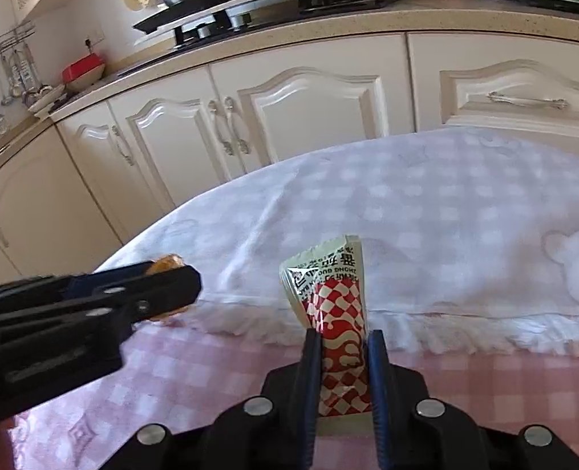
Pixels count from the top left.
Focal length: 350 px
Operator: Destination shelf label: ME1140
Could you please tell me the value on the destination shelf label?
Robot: The destination shelf label is ME1140.
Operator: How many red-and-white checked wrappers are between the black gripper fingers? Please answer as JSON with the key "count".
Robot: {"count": 1}
Operator: What's the z-distance of the pink checked tablecloth at column 542, row 414 from the camera?
Robot: Close to 99 mm.
Operator: camera distance: the red-and-white checked snack wrapper at column 334, row 301 less than point column 304, row 423?
Robot: No
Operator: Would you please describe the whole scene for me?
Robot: The photo shows a kitchen with pale panelled cabinets beneath a countertop. In front is a table covered with a checked cloth, and black gripper parts reach in from the edges around a patterned wrapper.
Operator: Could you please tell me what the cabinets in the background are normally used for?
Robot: They are normally used for storing kitchen items such as dishes, cookware and food.
